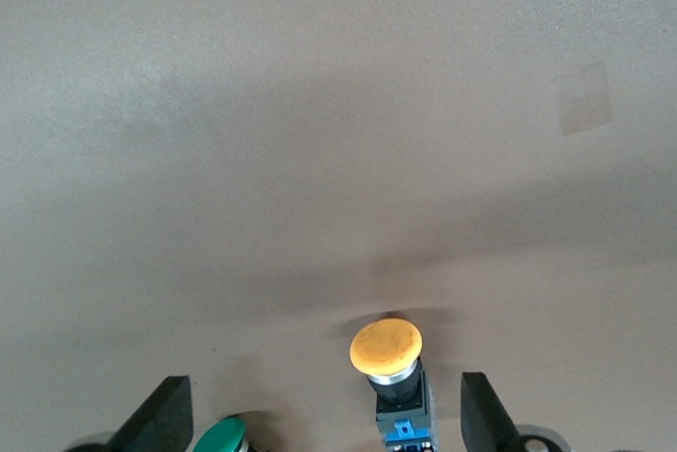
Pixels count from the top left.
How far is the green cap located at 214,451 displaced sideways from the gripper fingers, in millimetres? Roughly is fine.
left 79
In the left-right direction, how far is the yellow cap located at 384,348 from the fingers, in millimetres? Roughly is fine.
right 24
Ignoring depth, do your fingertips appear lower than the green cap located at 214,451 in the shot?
no
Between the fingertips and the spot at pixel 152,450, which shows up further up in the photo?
the fingertips
